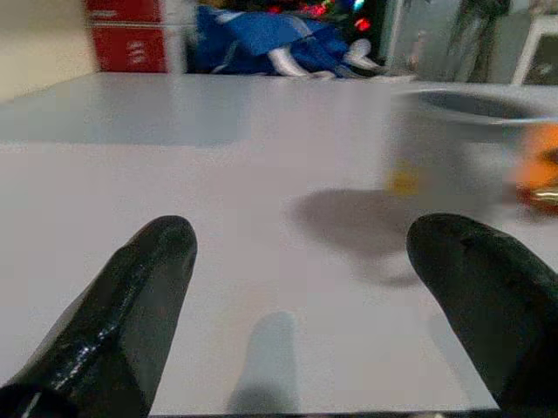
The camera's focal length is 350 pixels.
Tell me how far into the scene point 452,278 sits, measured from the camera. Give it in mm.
Roughly 85 millimetres

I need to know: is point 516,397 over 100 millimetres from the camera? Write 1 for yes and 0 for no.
0

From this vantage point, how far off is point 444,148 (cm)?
Roughly 17.6 centimetres

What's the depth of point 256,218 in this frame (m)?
Roughly 0.234 metres

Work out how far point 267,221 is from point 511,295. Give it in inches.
Roughly 6.8 inches

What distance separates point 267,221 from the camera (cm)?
Roughly 23.1 centimetres

